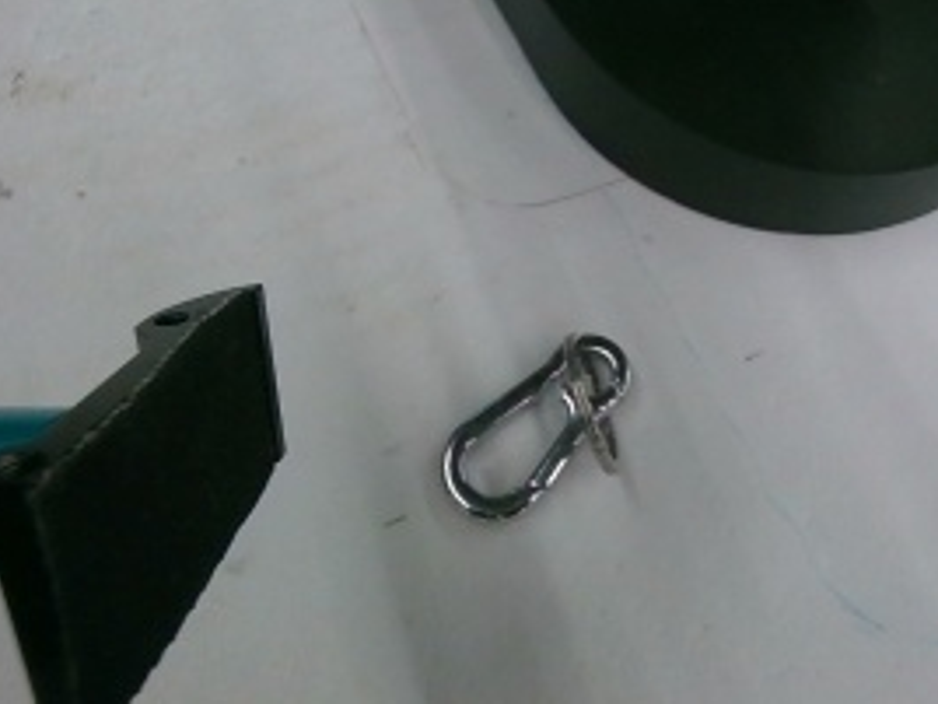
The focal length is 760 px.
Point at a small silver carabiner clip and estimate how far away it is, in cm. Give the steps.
Position in the image: (589, 373)
Endpoints: (464, 506), (628, 374)
Apparent size = √((628 − 464)² + (506 − 374)²) = 211 px
True size ≈ 4.6 cm
Distance = focal length × true size ÷ apparent size = 760 × 4.6 ÷ 211 = 16.6 cm
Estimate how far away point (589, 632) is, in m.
0.153
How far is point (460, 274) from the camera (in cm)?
18.3
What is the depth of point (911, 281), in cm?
19.1
